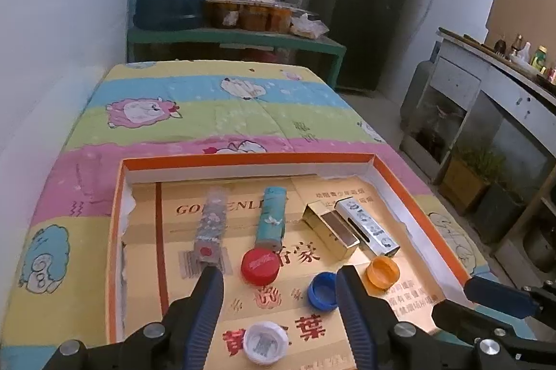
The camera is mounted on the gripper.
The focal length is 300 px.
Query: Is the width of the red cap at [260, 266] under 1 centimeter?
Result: No.
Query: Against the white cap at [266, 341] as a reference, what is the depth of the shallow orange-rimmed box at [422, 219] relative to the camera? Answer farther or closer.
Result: Farther.
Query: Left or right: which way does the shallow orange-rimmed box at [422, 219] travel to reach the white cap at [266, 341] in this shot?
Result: Left.
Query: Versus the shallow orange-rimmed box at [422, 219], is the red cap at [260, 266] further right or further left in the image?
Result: Left.
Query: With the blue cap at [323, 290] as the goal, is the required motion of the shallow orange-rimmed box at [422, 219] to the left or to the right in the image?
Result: Left.
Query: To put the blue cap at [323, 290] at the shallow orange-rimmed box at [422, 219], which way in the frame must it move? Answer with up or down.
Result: Up.
